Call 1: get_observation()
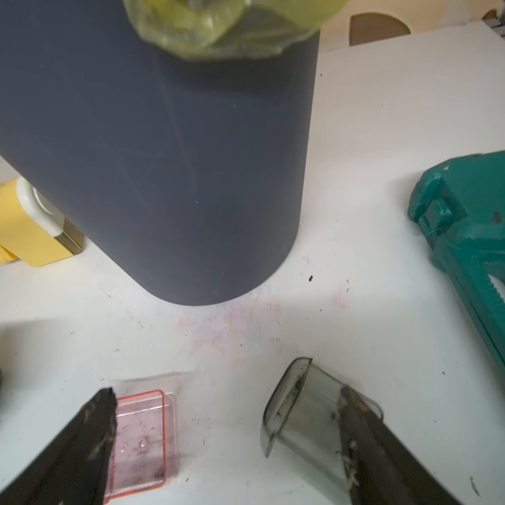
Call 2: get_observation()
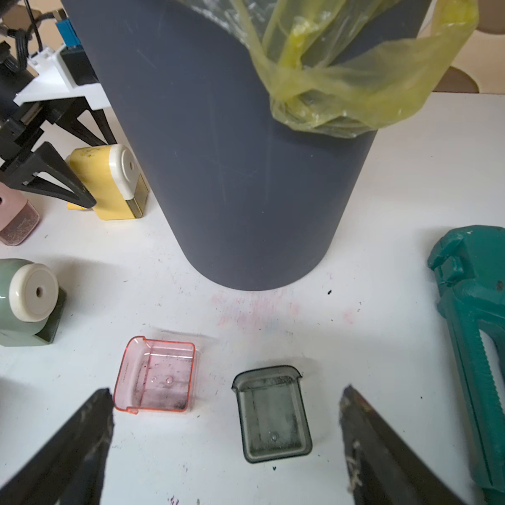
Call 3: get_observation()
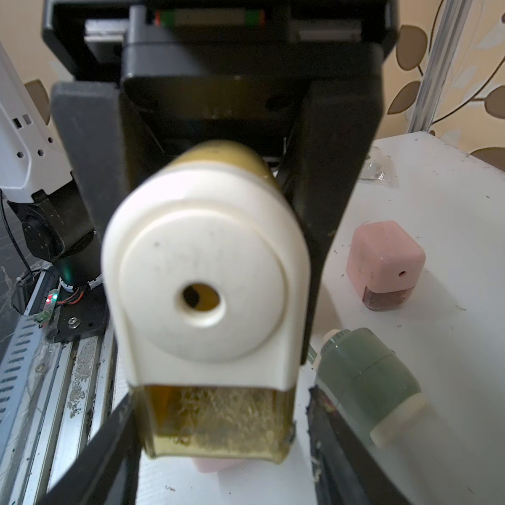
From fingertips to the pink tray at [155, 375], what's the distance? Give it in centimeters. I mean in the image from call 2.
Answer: ~19.4 cm
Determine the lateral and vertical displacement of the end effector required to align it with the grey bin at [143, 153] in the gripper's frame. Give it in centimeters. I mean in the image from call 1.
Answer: 3.5 cm left, 6.9 cm up
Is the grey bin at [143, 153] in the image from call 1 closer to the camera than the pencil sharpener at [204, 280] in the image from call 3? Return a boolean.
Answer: false
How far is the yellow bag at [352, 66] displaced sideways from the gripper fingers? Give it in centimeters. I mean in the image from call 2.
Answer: 4.6 cm right
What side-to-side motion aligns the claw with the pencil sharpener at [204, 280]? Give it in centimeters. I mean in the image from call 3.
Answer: 0.5 cm left
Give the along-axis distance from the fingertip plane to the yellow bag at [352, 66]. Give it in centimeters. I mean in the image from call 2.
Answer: ~6.1 cm
